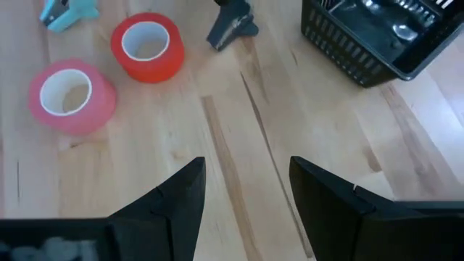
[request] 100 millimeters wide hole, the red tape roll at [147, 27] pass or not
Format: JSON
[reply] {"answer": true}
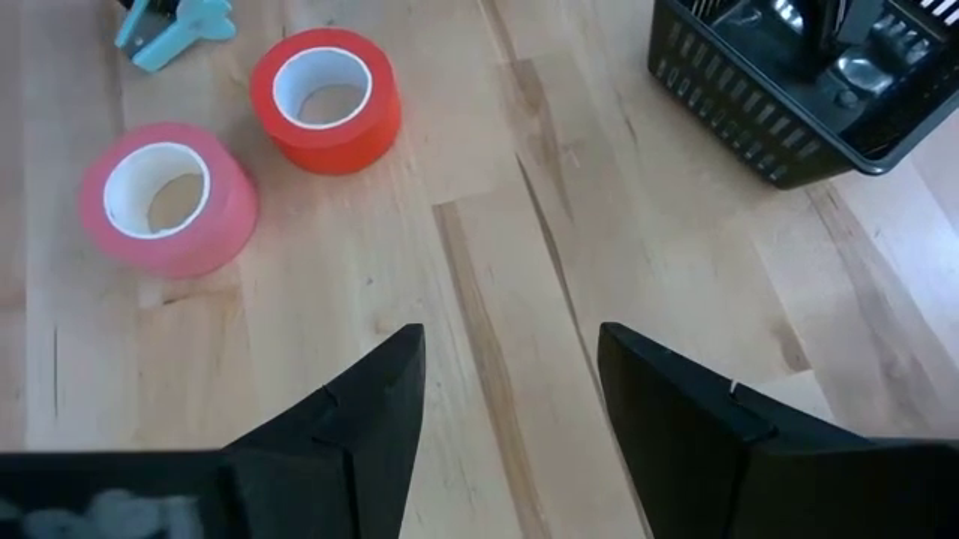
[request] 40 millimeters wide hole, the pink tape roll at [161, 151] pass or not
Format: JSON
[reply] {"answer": false}
